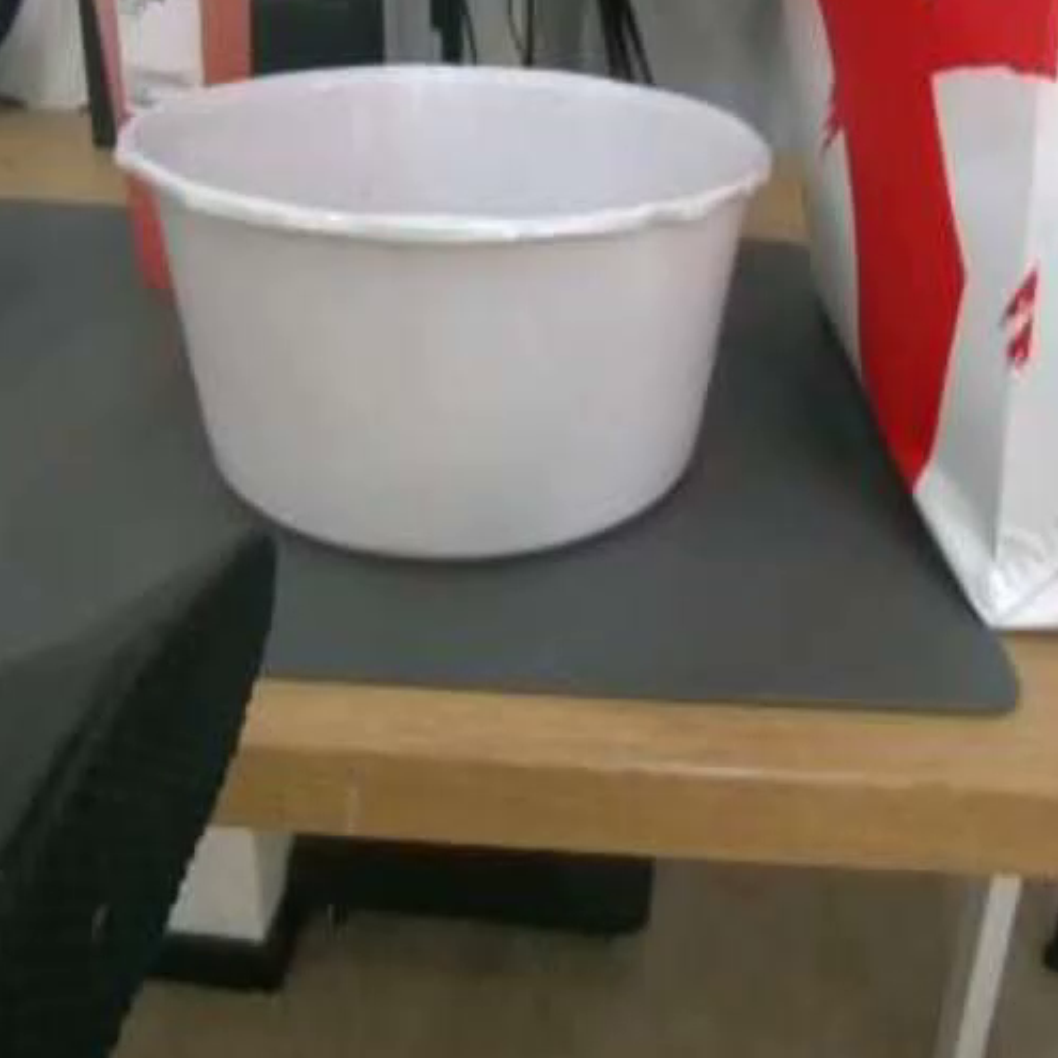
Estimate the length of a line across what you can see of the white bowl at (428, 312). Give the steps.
True size ~ 18.2 cm
Edges: (178, 312), (725, 312)
Apparent size = 725 - 178 = 547 px
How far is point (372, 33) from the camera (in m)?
0.795
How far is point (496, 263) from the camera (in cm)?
29.5
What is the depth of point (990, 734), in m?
0.289
